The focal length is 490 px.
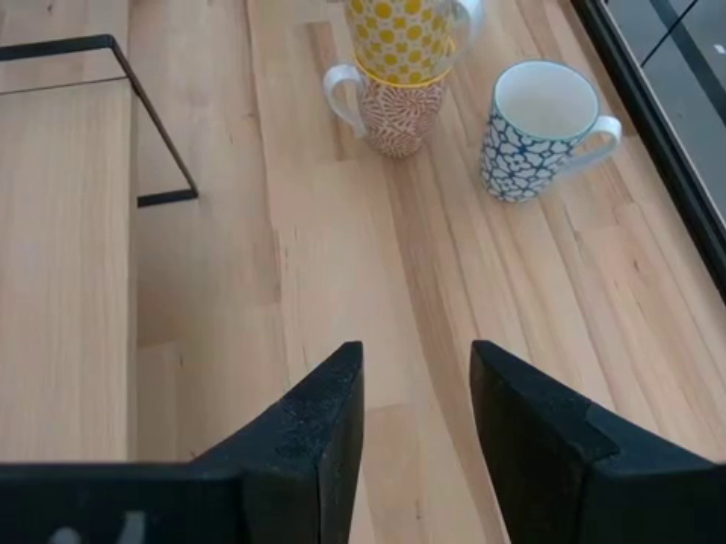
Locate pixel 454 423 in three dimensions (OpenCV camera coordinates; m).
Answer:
(0.073, 0.121, 0.391)

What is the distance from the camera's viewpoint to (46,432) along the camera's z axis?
24.4 centimetres

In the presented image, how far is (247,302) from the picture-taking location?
43.3 centimetres

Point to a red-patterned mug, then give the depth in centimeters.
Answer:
(403, 112), 42.8 centimeters

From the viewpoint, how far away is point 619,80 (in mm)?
535

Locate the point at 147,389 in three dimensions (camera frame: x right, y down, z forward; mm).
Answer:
(-174, 95, 401)

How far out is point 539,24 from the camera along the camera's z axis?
0.583m

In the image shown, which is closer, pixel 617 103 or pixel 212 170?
pixel 212 170

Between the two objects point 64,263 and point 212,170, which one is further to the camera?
point 212,170

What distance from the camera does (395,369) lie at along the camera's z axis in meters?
0.409

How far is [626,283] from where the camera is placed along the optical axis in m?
0.441

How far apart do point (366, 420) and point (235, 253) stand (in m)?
0.191

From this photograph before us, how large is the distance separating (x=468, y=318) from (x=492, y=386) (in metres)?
0.346

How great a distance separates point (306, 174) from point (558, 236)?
0.250 m

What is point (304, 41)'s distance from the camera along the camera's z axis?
1.865 feet

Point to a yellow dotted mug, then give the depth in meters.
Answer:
(403,32), 0.357 meters

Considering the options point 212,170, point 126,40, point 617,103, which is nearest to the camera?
point 212,170

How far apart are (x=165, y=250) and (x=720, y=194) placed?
169.8 centimetres

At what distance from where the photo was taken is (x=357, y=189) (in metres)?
0.483
